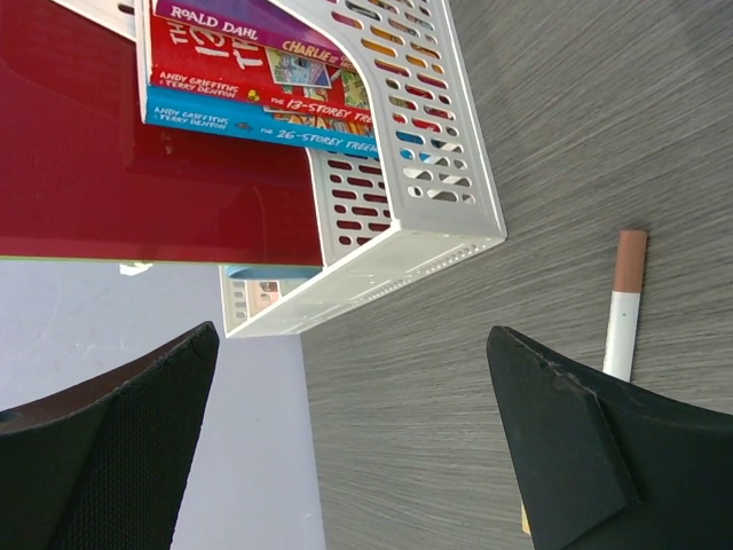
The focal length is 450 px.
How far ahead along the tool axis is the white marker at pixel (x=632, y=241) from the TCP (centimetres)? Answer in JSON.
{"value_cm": 7.0}
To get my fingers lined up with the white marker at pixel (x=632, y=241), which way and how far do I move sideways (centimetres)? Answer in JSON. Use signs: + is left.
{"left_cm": -13.3}
